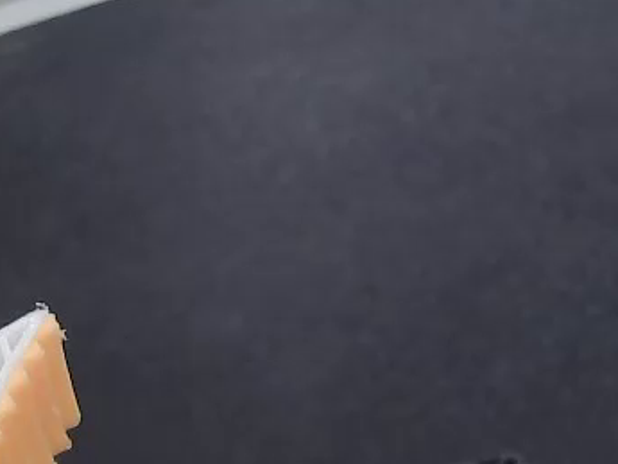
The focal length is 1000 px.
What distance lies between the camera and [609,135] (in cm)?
51.7

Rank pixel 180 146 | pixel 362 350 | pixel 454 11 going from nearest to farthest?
pixel 362 350, pixel 180 146, pixel 454 11

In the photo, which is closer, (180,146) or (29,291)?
(29,291)

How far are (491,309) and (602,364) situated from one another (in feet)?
0.206

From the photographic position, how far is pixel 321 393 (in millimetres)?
403

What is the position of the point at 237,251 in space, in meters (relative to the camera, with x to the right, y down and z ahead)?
(-0.037, 0.010, 0.513)

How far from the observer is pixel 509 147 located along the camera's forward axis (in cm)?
53.1

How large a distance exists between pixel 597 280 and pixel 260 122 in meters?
0.288

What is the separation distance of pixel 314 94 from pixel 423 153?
0.429 ft

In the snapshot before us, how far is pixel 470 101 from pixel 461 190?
10.3 cm

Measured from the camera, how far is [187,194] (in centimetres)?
58.1

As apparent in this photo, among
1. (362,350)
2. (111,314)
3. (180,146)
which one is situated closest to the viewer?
(362,350)

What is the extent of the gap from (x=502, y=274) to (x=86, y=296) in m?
0.220

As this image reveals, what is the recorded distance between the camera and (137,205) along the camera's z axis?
0.585m

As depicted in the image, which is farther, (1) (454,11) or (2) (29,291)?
(1) (454,11)

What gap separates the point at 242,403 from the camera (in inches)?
16.14

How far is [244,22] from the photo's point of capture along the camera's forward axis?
2.690 feet

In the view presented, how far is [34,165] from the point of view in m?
0.680

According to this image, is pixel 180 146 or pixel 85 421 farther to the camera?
pixel 180 146

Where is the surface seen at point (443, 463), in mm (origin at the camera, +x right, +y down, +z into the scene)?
(48, 85, 353)

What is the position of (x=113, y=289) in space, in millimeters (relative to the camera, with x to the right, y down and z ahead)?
(-104, 31, 512)

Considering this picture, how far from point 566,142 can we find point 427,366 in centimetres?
18.3

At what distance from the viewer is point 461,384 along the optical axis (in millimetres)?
385
